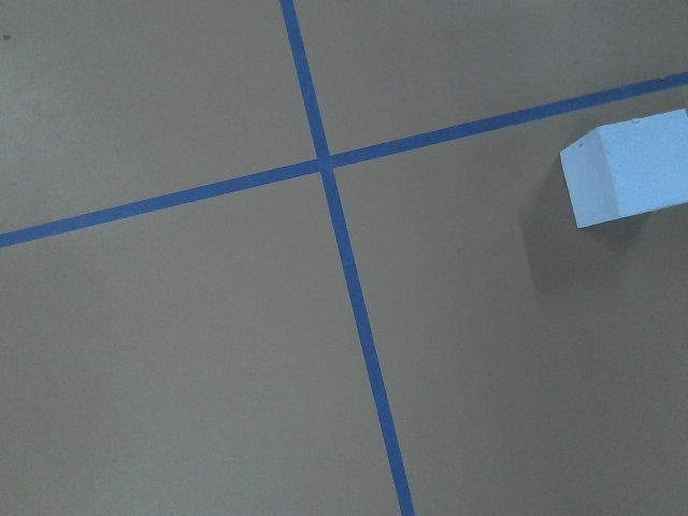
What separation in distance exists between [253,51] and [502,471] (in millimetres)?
374

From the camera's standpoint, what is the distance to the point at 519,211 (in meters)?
0.383

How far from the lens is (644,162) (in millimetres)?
323

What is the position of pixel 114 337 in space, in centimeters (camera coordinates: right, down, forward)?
(-17.5, 5.9, 38.0)

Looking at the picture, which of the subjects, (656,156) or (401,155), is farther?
(401,155)

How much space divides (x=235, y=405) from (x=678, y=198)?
340 mm

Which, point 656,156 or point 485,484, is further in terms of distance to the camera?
point 485,484

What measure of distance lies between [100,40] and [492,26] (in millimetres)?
303

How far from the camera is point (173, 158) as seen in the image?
0.383 metres

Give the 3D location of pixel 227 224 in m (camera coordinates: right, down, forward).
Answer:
(-0.089, -0.028, 0.382)

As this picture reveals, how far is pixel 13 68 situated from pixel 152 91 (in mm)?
110

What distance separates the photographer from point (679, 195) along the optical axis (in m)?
0.322

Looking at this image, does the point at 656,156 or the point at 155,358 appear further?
the point at 155,358

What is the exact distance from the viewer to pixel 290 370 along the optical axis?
1.246 feet

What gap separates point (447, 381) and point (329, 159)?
19.2cm

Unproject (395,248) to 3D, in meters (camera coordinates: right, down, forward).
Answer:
(0.039, -0.009, 0.382)

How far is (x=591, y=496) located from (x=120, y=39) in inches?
19.80

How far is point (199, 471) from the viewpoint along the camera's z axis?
378mm

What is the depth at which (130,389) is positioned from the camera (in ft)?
1.245

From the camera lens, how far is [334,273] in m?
0.382

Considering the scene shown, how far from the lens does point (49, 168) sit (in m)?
0.383
